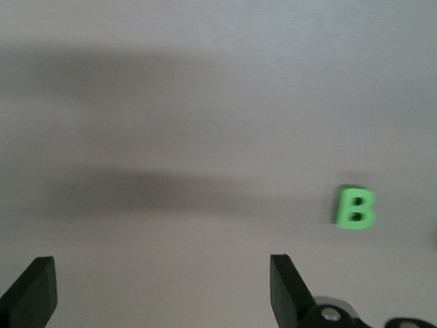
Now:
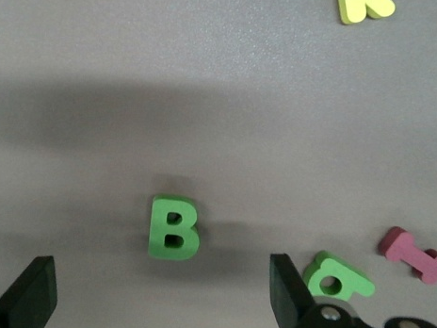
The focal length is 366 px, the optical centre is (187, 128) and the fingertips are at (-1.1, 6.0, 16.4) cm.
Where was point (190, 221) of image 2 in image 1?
[370, 201]
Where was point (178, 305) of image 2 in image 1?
[351, 260]
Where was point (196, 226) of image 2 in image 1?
[373, 205]
